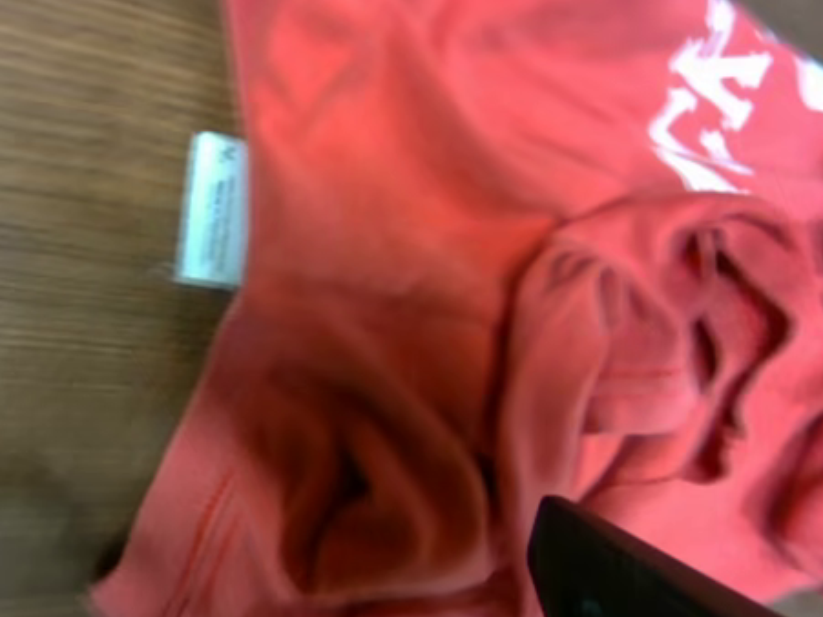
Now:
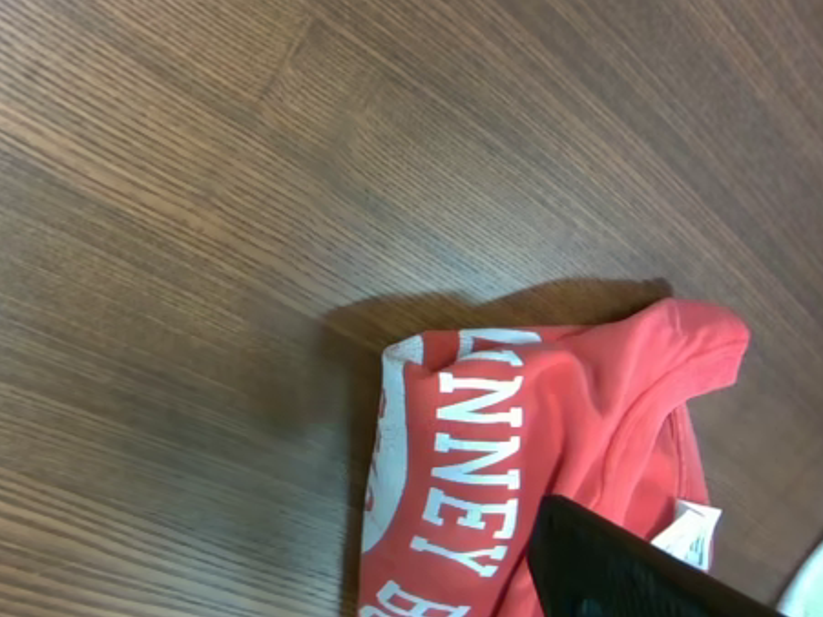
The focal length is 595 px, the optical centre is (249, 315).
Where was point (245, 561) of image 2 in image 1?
out of view
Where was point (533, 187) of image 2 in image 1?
out of view
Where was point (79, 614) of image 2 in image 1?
out of view
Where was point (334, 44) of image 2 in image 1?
out of view
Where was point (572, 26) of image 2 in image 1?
out of view
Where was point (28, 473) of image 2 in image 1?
out of view
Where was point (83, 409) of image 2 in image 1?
[32, 600]
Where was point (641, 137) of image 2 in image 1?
out of view
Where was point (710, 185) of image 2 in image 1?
out of view
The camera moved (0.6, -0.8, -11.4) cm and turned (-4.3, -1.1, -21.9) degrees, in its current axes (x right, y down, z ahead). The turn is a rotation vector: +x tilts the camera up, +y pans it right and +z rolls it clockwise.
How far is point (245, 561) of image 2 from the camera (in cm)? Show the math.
In image 1: out of view, so can't triangulate
Depth ≈ 30.2 cm
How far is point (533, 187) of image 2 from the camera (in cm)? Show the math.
In image 1: out of view, so can't triangulate
Depth ≈ 27.8 cm
